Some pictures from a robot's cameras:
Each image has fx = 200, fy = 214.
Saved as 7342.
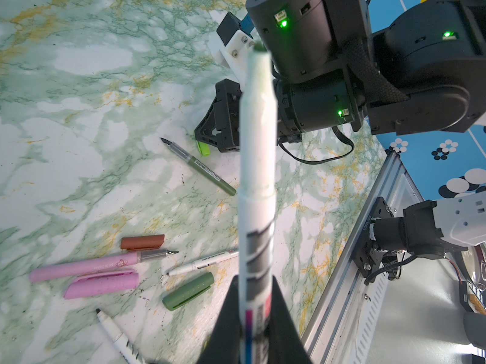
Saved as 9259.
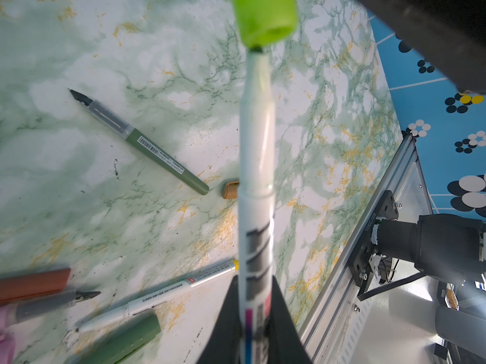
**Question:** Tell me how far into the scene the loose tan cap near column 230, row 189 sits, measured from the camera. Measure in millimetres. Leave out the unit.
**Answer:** 210

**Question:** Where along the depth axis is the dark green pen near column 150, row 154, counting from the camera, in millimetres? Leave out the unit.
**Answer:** 169

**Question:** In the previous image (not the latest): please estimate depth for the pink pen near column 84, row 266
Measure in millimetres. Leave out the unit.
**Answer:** 204

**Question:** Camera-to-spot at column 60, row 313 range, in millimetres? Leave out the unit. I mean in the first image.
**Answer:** 198

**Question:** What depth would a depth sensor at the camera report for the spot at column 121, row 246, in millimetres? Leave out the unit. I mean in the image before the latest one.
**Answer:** 222

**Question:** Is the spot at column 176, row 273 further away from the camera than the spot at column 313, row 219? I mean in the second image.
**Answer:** no

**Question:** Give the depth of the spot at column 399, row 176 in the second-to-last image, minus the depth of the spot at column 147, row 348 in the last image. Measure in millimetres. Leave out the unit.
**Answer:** 413

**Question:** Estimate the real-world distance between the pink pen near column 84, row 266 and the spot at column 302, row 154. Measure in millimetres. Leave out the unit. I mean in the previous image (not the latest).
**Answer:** 360

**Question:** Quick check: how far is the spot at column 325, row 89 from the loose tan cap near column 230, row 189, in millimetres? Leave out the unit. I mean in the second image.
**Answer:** 229

